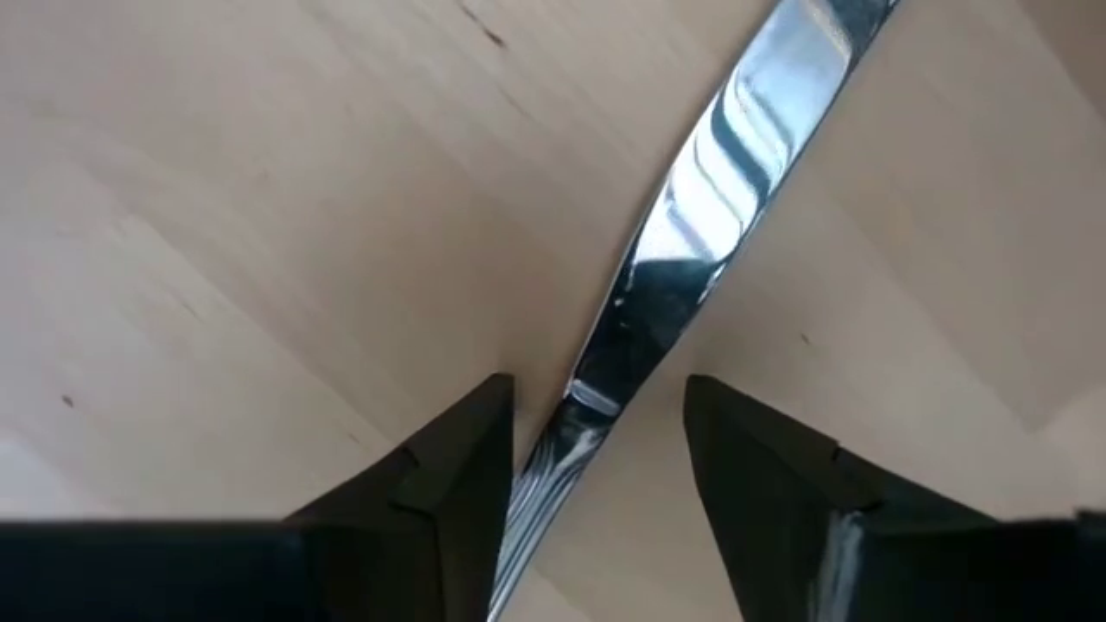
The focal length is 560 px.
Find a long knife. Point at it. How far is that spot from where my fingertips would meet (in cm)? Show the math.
Where the fingertips would meet: pixel (606, 402), depth ≈ 10.9 cm
Long knife: pixel (766, 111), depth ≈ 9.1 cm
Ahead = object depth - fingertip depth = 9.1 - 10.9 = -1.8 cm
Right of the fingertips ≈ 2.5 cm
Down from the fingertips ≈ -5.1 cm
Total distance = sqrt(ahead^2 + right^2 + down^2) = sqrt((-1.8)^2 + 2.5^2 + (-5.1)^2) = 6.0 cm
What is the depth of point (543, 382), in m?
0.099
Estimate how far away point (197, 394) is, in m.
0.094
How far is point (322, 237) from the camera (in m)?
0.090
